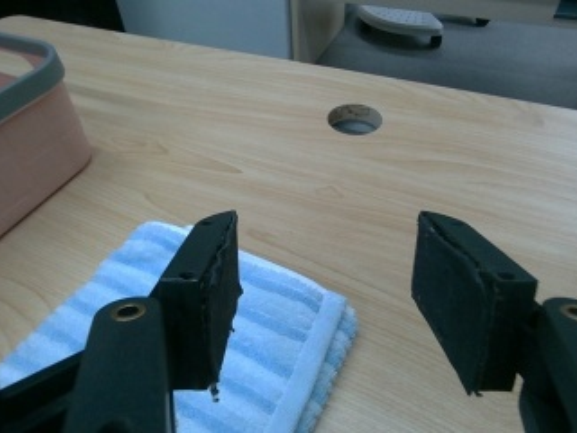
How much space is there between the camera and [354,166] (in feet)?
1.018

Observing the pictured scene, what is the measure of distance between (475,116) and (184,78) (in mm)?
295

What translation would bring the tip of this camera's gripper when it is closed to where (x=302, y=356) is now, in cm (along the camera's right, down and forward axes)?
(-0.4, 6.1, 7.7)

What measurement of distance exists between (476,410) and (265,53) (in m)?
1.473

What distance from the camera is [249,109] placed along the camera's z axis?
374 millimetres

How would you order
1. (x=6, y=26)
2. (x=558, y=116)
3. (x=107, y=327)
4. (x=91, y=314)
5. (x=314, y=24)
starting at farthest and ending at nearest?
(x=314, y=24)
(x=6, y=26)
(x=558, y=116)
(x=91, y=314)
(x=107, y=327)

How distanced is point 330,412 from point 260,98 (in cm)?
29.3

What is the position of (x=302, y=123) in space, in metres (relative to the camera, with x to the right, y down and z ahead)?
(0.012, -0.084, 0.354)

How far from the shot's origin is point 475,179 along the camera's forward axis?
29.4 centimetres

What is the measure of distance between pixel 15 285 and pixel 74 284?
0.126ft

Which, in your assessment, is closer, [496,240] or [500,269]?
[500,269]

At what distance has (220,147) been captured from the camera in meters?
0.337

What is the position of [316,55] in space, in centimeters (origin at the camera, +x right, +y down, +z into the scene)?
(11.7, -67.3, 162.9)

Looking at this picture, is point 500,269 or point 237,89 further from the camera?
point 237,89

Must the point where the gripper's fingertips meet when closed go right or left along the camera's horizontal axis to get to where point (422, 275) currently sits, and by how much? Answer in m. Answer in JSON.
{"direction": "right", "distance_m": 0.022}

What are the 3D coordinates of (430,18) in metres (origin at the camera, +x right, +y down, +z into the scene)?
(0.598, -0.834, 1.636)

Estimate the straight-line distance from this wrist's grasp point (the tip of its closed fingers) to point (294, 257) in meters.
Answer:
0.143

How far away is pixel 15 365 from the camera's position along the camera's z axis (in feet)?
0.627

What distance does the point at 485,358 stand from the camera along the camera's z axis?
2.79 inches

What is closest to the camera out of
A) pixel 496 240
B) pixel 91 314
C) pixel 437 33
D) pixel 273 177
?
pixel 91 314

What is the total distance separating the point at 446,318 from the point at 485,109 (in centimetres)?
33.4

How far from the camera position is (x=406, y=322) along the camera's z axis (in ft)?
0.719

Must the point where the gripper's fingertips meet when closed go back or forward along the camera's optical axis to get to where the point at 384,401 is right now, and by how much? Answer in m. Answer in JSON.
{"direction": "forward", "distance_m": 0.079}

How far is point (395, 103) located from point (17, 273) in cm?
33.3

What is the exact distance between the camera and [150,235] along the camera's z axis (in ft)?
0.796

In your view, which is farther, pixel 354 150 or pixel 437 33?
pixel 437 33

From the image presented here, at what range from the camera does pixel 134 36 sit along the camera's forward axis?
1.655 ft
